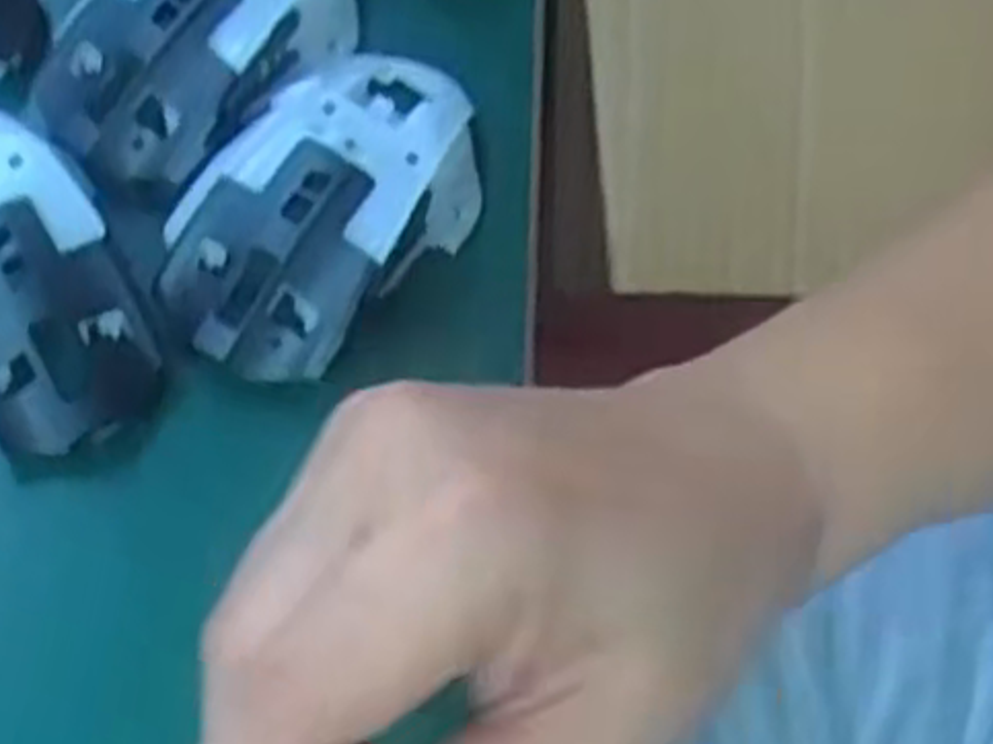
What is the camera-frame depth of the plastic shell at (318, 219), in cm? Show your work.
Opposite edges: (184, 339), (460, 85)
Physical size across the line of sight ≈ 10.9 cm
Size in pixels = √((460 − 184)² + (339 − 85)²) = 375 px
Focal length ≈ 1430 px
Depth = focal length × physical size / size in pixels = 1430 × 10.9 / 375 = 41.6 cm
